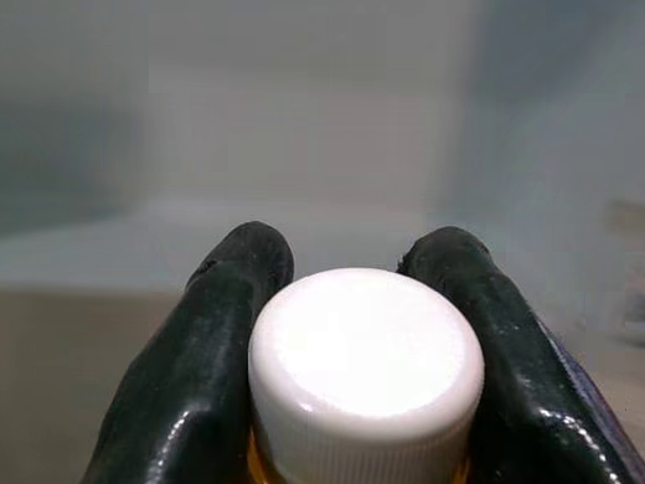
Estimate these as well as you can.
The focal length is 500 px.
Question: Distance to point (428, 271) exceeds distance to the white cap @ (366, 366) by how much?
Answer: 2.4 centimeters

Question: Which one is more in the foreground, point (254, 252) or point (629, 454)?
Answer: point (629, 454)

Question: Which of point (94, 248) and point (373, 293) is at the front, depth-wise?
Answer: point (373, 293)

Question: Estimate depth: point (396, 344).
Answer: 6.1 centimeters

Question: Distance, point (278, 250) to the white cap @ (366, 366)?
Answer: 3.6 centimeters

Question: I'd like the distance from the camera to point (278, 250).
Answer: 8.9 centimeters

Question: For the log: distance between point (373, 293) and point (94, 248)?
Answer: 20.1 centimeters

